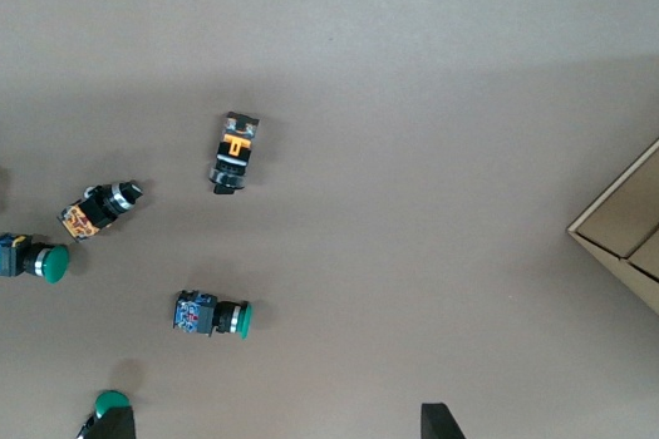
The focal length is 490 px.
> How much should the hand move in the plane at right angles to the fingers to point right at the cardboard box at (x=647, y=227)?
Options: 31.8 centimeters to the right / 3.5 centimeters up | 31.8 centimeters to the left / 3.5 centimeters down | 31.8 centimeters to the left / 3.5 centimeters up | 31.8 centimeters to the right / 3.5 centimeters down
31.8 centimeters to the right / 3.5 centimeters up
> The cardboard box at (x=647, y=227) — how far ahead of the fingertips along the approach axis?
Options: 27.5 centimeters | 41.5 centimeters
27.5 centimeters
